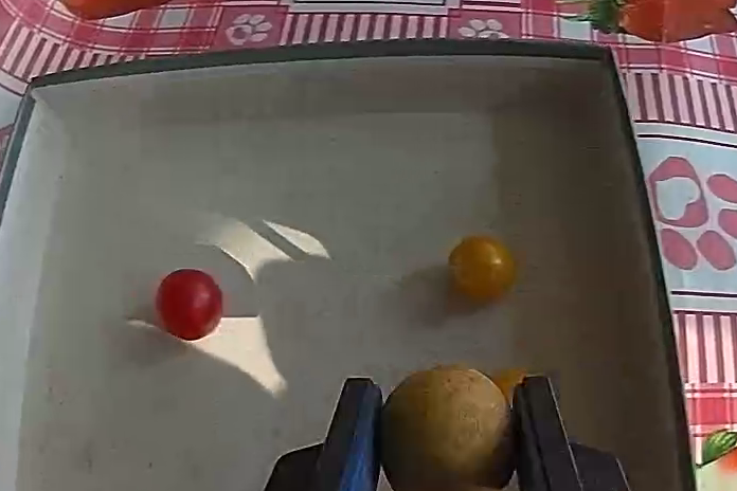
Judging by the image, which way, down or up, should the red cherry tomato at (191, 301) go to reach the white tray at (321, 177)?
up
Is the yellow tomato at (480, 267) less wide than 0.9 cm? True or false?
false
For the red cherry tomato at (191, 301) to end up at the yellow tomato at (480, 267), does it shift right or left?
right
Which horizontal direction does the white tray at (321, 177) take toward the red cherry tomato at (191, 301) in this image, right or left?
left
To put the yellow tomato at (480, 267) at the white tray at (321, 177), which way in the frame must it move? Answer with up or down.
up
